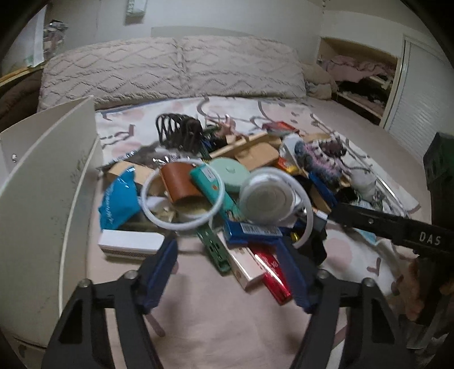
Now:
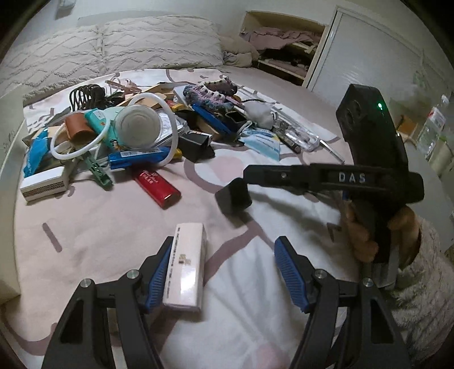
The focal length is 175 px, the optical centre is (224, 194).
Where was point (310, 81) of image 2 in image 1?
[387, 120]
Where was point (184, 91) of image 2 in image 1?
[296, 148]
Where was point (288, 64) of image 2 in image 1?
[365, 98]
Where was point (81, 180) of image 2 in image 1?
[185, 252]
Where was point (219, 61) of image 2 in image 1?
[303, 93]
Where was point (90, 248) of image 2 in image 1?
[203, 339]
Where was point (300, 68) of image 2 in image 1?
[377, 104]
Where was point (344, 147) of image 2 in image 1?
[423, 215]
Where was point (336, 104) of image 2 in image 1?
[410, 148]
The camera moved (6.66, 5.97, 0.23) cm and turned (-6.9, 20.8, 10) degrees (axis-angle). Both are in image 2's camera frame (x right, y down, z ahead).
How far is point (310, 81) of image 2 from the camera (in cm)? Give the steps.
In image 1: (387, 120)
Lens distortion: too large to triangulate
Depth ≈ 96.4 cm
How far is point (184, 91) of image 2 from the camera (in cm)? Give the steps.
In image 1: (296, 148)
Lens distortion: too large to triangulate
Depth ≈ 24.0 cm
